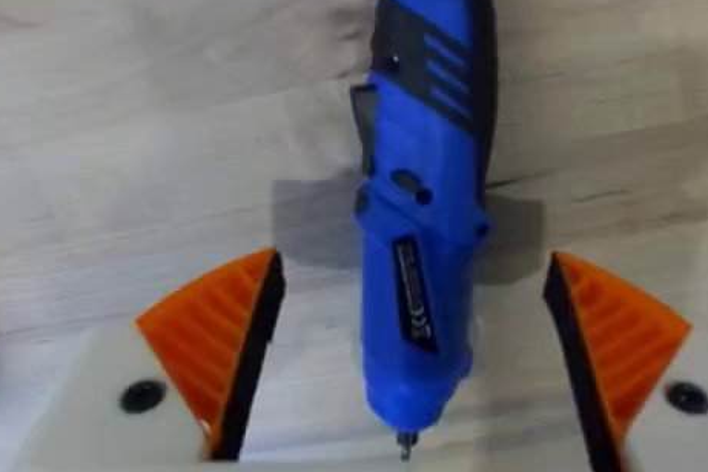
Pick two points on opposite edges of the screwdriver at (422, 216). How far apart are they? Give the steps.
Actual size: about 5.1 cm
Opposite edges: (357, 216), (484, 216)
Size in the image = 484 - 357 = 127 px
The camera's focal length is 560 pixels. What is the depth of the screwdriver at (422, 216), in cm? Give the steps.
Distance from the camera = focal length * actual size / size in the image = 560 * 5.1 / 127 = 22.5 cm
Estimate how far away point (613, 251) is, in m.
0.263
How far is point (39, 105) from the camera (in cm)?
25.3
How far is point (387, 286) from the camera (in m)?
0.226
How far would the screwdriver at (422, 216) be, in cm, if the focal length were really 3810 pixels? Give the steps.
Distance from the camera = focal length * actual size / size in the image = 3810 * 5.1 / 127 = 153.0 cm
